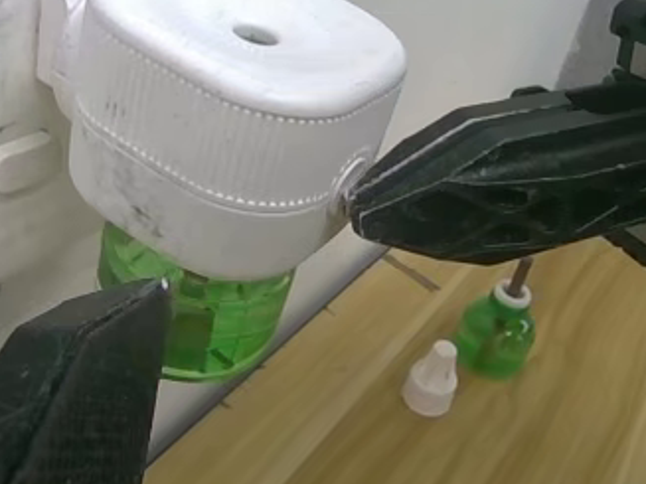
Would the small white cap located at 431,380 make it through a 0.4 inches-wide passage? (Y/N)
N
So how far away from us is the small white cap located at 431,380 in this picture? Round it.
16 inches
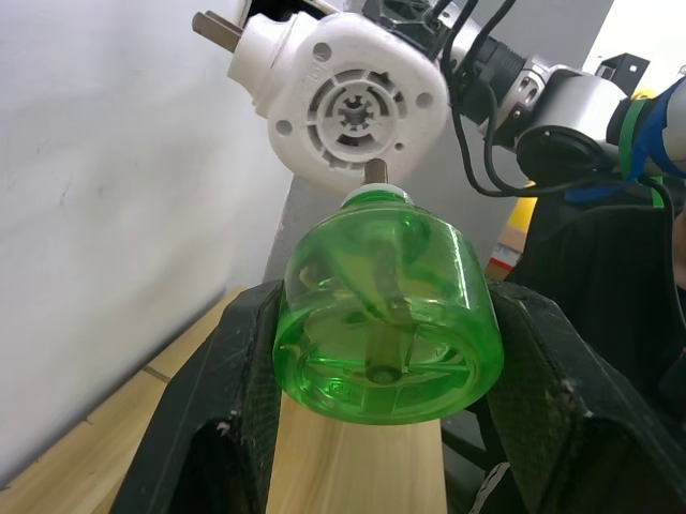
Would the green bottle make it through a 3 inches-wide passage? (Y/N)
Y
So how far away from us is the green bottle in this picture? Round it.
3 inches
